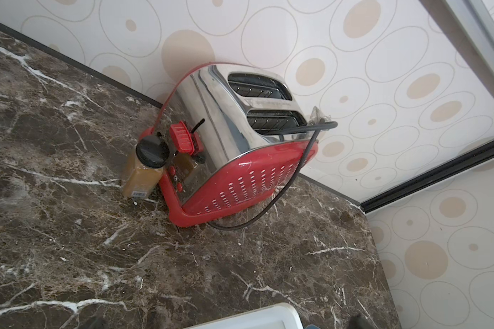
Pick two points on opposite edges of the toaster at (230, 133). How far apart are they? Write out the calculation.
Real span ≈ 27.7 cm
Opposite edges: (163, 194), (285, 84)
Apparent span = √((285 − 163)² + (194 − 84)²) = 164 px
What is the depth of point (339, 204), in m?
0.753
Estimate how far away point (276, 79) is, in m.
0.410
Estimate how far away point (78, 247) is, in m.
0.318
